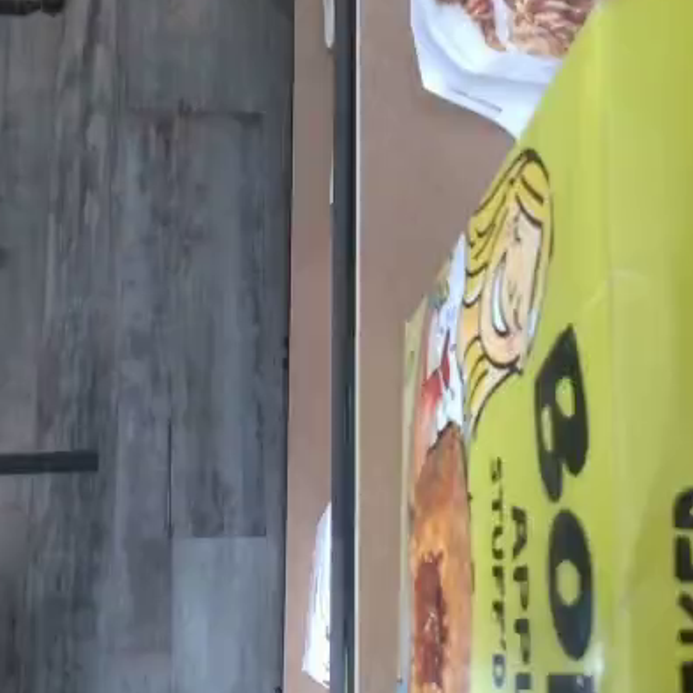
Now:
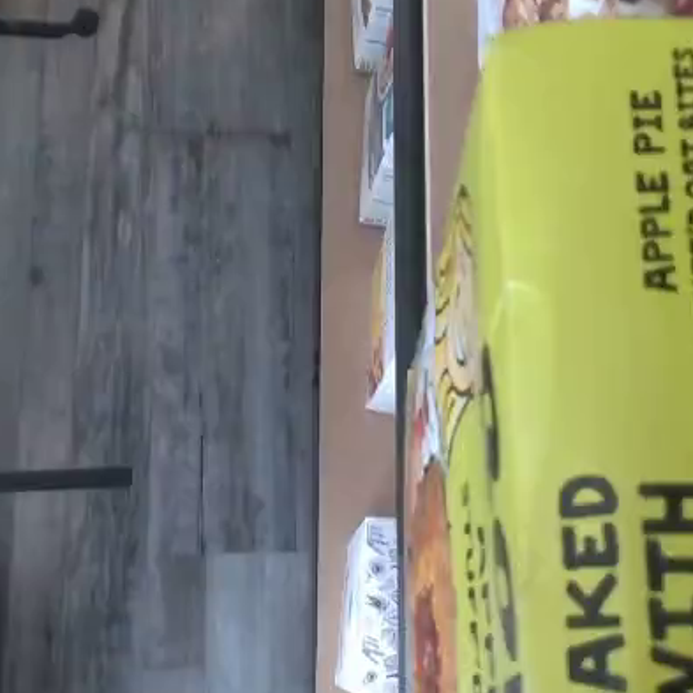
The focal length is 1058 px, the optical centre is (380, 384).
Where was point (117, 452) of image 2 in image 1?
[83, 436]
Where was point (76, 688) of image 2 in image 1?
[41, 674]
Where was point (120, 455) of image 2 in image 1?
[87, 439]
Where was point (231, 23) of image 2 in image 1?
[201, 0]
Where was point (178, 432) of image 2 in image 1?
[146, 416]
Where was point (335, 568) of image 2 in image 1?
[303, 553]
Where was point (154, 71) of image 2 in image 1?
[122, 49]
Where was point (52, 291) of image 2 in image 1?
[17, 273]
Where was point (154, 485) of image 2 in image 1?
[120, 469]
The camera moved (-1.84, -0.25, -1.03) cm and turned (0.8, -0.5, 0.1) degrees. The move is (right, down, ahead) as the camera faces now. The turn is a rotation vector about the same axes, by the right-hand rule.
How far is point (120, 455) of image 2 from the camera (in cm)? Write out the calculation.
Match in image 1: (87, 439)
Lens distortion: small
Without the rotation = (87, 439) rotated by (-0.8, 0.5, -0.1) degrees = (97, 454)
Shift in x = 97 - 120 = -23 px
Pixels from centre = 97 - 380 = -283 px
Depth = (focal length × move right - pixels from centre × move ahead) / shift = (1058 × (-1.84) - (-283) × (-1.03)) / (-23) = (-1946.72 - 291.49) / (-23) = -2238.21 / (-23) = 97.3 cm
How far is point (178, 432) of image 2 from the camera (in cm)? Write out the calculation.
Match in image 1: (146, 416)
Lens distortion: small
Without the rotation = (146, 416) rotated by (-0.8, 0.5, -0.1) degrees = (156, 431)
Shift in x = 156 - 178 = -22 px
Pixels from centre = 156 - 380 = -224 px
Depth = (focal length × move right - pixels from centre × move ahead) / shift = (1058 × (-1.84) - (-224) × (-1.03)) / (-22) = (-1946.72 - 230.72) / (-22) = -2177.44 / (-22) = 99.0 cm
